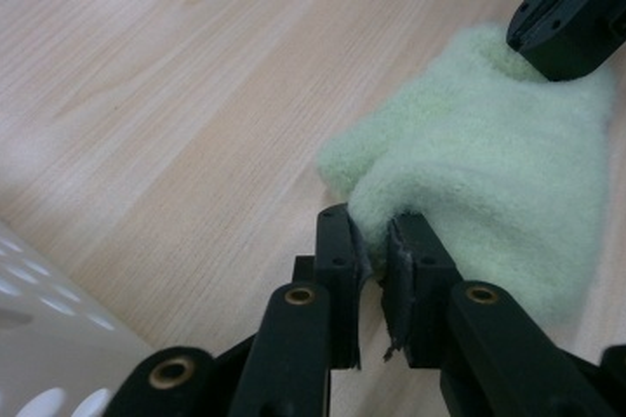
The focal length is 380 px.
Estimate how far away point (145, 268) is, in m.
0.130
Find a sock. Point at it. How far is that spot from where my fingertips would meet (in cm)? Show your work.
Where the fingertips would meet: pixel (369, 233), depth ≈ 11.4 cm
Sock: pixel (480, 174), depth ≈ 8.3 cm
Forward = object depth - fingertip depth = 8.3 - 11.4 = -3.1 cm
Right of the fingertips ≈ 2.2 cm
Down from the fingertips ≈ -1.5 cm
Total distance = √(forward² + right² + down²) = √((-3.1)² + 2.2² + (-1.5)²) = 4.1 cm
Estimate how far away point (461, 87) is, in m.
0.111
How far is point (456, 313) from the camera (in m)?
0.061
